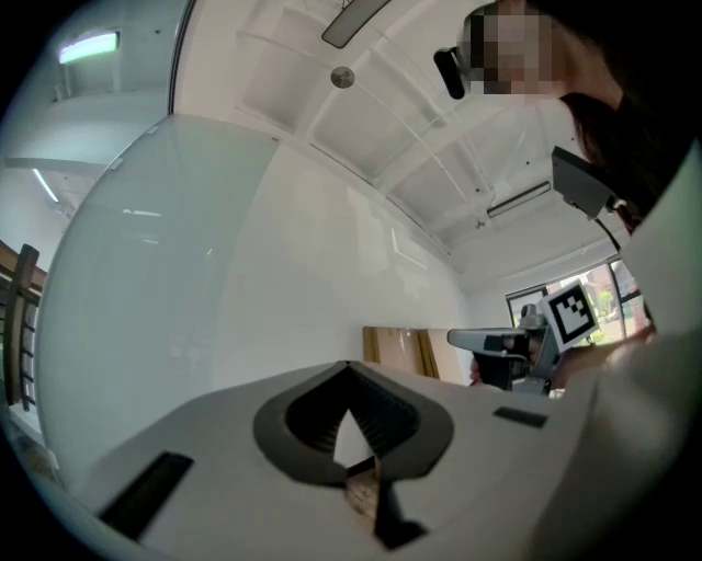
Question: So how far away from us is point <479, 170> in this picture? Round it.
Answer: 6 feet

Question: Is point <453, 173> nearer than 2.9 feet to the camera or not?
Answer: no

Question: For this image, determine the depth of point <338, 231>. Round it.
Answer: 5 feet

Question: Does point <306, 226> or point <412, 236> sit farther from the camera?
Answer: point <412, 236>

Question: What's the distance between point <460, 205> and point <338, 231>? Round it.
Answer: 9 feet

